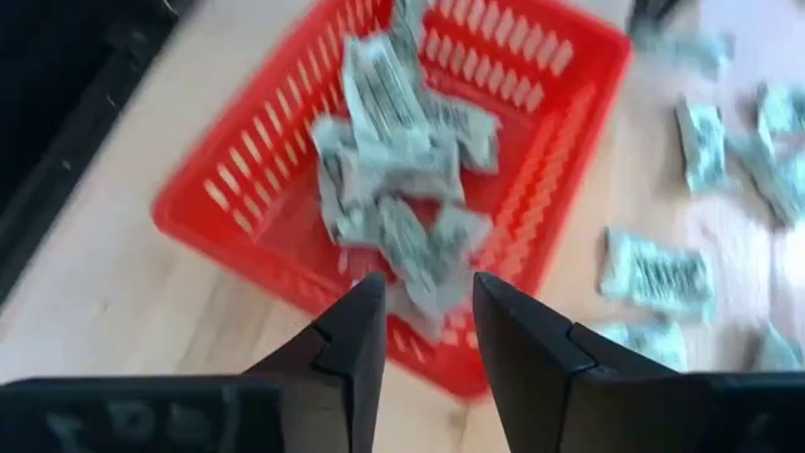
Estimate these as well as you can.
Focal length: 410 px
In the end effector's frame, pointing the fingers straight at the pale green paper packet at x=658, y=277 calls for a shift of 10.9 centimeters right and 3.4 centimeters down.
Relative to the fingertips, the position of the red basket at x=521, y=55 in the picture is higher.
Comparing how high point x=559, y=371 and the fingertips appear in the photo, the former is lower.
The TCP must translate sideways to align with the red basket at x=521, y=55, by 4.4 centimeters right.
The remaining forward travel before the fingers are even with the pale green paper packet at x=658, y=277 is 7.3 centimeters.
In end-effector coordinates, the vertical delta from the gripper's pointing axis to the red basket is 6.2 centimeters up.
